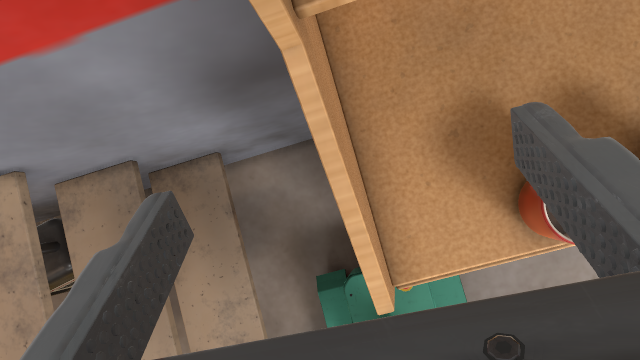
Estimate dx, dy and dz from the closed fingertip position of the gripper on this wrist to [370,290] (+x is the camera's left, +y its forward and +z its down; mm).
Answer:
(-43, 298, 109)

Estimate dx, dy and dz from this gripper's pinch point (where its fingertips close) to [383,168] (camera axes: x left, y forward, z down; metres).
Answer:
(-0.070, 0.402, -0.013)

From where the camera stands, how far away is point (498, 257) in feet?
1.731

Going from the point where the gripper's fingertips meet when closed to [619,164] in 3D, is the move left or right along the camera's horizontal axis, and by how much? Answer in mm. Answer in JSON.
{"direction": "right", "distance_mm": 59}

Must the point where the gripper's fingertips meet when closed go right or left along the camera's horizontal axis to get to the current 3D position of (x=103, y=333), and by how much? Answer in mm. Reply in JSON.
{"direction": "left", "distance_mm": 56}

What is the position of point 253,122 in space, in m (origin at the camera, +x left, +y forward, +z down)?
(0.182, 1.268, -0.158)

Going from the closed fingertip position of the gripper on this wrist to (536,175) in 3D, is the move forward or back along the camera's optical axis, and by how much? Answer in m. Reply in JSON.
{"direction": "back", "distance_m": 0.026}

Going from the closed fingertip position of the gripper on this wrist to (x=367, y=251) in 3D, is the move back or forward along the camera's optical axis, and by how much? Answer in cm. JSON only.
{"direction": "forward", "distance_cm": 27.3}

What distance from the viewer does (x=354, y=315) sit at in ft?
4.658

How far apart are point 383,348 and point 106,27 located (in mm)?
653

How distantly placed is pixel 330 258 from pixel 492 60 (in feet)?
4.027

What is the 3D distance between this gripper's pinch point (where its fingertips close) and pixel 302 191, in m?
1.561

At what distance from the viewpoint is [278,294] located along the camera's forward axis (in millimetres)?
1704

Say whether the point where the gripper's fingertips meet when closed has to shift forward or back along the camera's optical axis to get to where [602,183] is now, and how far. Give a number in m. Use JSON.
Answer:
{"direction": "back", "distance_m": 0.056}

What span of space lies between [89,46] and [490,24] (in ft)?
1.731

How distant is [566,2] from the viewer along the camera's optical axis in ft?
1.742

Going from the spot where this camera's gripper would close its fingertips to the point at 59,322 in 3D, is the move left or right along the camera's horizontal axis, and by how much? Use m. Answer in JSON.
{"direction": "left", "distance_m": 0.066}

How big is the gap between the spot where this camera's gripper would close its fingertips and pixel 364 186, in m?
0.409

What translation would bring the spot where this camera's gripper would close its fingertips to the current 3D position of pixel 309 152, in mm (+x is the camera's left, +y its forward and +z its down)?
(45, 1563, -101)

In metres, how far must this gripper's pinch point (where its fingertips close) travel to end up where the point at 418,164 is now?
0.411
